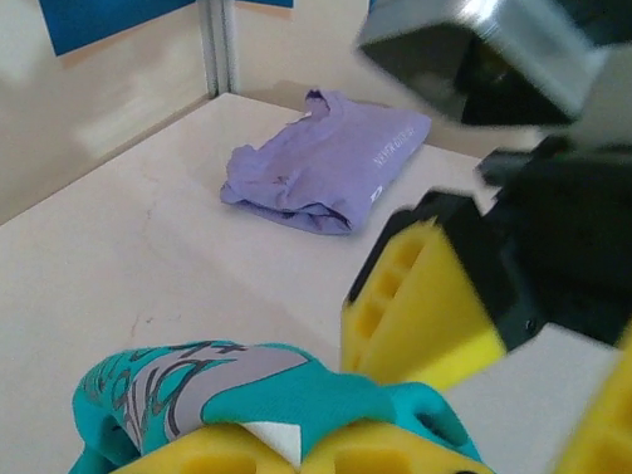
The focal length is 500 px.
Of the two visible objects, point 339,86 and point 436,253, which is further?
point 339,86

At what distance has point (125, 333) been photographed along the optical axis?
392mm

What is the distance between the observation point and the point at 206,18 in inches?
28.19

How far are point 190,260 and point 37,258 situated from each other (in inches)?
5.81

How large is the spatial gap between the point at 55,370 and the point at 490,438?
31.8 cm

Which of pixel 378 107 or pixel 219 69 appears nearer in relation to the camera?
pixel 378 107

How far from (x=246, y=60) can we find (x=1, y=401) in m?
0.588

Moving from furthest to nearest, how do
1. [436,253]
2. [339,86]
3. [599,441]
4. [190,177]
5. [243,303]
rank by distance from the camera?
[339,86] > [190,177] > [243,303] > [436,253] > [599,441]

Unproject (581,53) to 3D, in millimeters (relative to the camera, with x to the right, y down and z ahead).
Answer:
(50, -34, 95)

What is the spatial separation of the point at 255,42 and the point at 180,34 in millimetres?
113

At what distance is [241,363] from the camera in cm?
8.8

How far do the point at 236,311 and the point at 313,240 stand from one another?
116 millimetres

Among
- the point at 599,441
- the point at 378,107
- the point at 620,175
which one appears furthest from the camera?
the point at 378,107

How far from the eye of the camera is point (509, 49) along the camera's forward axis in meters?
0.093

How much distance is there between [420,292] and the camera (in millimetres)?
146

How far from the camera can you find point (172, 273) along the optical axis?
44.9cm

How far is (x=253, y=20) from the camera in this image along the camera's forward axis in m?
0.721

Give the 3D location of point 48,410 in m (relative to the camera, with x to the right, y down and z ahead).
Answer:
(-0.189, 0.123, 0.337)

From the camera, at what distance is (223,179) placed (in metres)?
0.573

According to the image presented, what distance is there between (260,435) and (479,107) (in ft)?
0.282

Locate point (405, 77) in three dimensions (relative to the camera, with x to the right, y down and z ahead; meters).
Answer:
(0.021, -0.037, 0.117)

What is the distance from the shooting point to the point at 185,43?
0.705 metres

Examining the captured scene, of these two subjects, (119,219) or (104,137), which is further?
(104,137)
